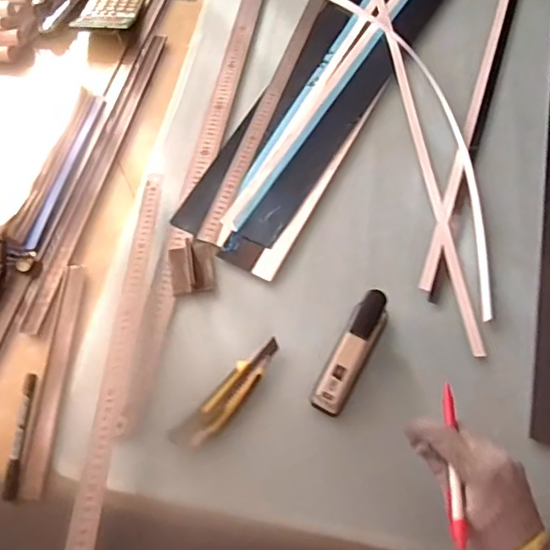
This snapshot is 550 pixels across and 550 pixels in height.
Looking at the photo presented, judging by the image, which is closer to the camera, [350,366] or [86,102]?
[350,366]

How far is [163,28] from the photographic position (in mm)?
957

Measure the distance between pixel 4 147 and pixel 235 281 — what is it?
0.436 metres

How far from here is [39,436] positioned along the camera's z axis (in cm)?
61.6

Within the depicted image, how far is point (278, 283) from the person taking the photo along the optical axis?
73.0 centimetres

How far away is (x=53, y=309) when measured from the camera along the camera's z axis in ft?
2.297

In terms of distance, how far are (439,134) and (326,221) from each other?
0.748 feet

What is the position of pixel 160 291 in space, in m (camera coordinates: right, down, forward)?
(-0.147, 0.021, 0.694)

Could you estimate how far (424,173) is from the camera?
81.4cm

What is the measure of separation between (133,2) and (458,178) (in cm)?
65.8

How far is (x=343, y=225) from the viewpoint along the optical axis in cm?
76.9

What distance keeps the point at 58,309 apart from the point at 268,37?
23.24 inches

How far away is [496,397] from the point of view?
2.184 feet

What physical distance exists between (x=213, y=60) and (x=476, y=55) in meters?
0.430

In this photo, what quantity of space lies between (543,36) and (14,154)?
874mm

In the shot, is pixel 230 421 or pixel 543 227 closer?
pixel 230 421

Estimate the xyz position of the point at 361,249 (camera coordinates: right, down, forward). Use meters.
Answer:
(0.113, -0.035, 0.746)

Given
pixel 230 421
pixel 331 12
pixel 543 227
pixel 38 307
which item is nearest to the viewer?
pixel 230 421

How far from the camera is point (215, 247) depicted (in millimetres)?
745

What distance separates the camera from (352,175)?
82.1 centimetres

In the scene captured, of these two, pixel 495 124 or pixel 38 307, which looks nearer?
pixel 38 307

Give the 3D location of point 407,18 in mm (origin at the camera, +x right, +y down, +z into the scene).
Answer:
(226, -442, 939)

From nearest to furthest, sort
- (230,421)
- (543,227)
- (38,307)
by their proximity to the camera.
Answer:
(230,421), (38,307), (543,227)
